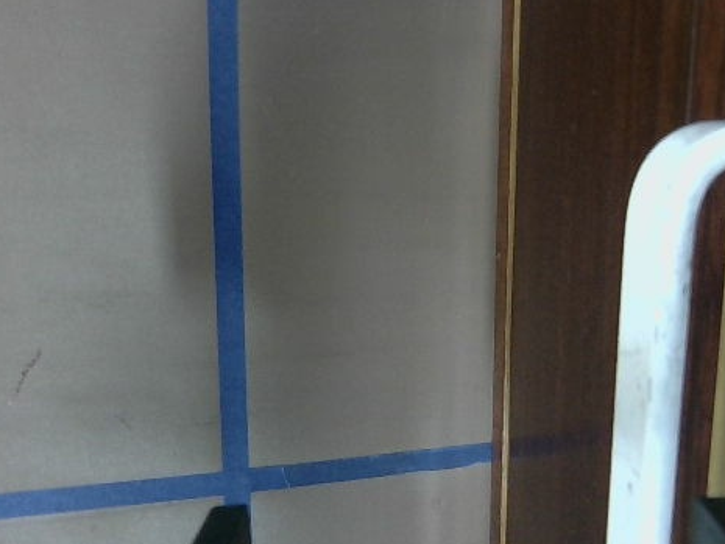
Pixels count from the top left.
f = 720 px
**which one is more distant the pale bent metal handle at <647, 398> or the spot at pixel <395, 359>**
The spot at pixel <395, 359> is the more distant one.

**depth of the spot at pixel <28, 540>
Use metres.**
0.277 m, roughly.

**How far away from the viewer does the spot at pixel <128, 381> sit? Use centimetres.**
I'd say 27.3 cm.

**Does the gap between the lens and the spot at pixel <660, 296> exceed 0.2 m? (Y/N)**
N

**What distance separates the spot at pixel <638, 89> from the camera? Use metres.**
It's about 0.193 m away.

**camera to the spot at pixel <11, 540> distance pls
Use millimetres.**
276 mm, roughly.

